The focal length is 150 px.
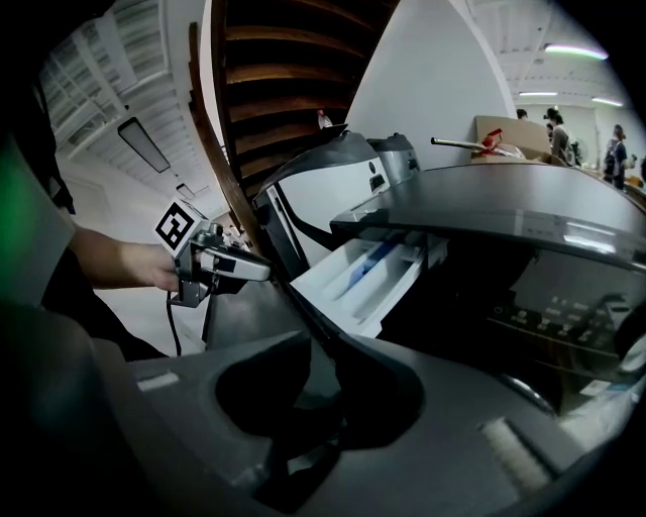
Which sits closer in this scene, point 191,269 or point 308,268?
point 191,269

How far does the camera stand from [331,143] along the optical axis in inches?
19.18

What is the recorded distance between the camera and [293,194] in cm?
58.2

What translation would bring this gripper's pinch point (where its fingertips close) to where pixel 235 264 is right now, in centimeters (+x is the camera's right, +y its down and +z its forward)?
(-11.9, -4.3, 9.6)

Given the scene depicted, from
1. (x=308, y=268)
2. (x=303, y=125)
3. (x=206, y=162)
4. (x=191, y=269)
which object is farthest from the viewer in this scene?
(x=206, y=162)

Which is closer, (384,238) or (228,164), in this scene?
(384,238)

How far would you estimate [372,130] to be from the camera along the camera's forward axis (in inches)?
49.98

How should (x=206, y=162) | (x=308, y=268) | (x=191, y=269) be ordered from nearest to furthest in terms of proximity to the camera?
(x=191, y=269) → (x=308, y=268) → (x=206, y=162)

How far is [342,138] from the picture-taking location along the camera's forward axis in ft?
1.62

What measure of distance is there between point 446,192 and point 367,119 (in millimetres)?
1674

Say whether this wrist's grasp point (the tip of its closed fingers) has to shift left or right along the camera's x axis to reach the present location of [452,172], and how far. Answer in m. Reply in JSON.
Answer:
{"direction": "right", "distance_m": 0.400}

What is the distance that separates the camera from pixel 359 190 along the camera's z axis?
537 millimetres

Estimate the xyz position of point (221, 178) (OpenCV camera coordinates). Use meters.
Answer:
(-0.975, -0.759, 1.209)

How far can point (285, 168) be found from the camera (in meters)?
0.58

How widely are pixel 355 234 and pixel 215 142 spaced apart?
1.70 m

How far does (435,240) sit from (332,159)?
473 millimetres

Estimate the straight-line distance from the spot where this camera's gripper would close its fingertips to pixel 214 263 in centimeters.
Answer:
18.5

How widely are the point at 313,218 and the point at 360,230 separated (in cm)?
38.2

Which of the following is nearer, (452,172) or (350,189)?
(452,172)

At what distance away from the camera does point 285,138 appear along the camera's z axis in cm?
119.4

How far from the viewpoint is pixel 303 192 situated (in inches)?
21.72

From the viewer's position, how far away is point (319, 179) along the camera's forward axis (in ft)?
1.63

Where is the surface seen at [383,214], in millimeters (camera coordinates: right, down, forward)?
(95, -68, 228)

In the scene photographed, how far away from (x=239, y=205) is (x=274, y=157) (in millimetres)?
618

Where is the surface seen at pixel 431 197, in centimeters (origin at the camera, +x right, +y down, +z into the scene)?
(18.0, -9.9, 21.3)

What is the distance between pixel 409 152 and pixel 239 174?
146.4 centimetres
